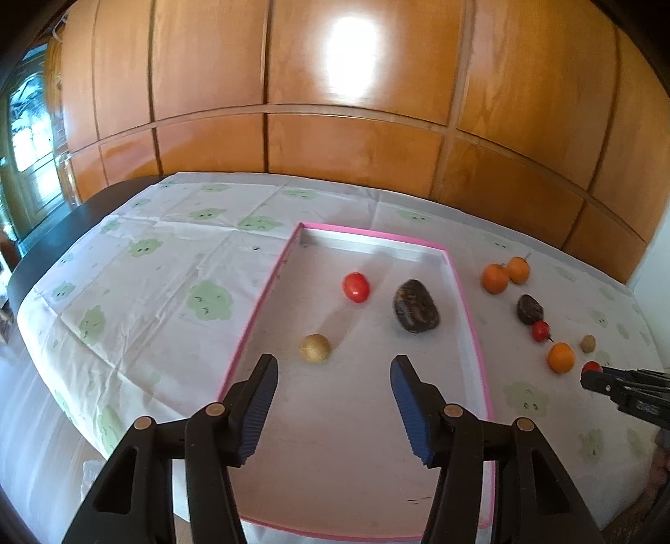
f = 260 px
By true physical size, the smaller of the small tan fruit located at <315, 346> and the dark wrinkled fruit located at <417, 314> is the small tan fruit.
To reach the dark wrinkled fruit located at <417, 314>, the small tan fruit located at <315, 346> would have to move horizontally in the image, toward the right.
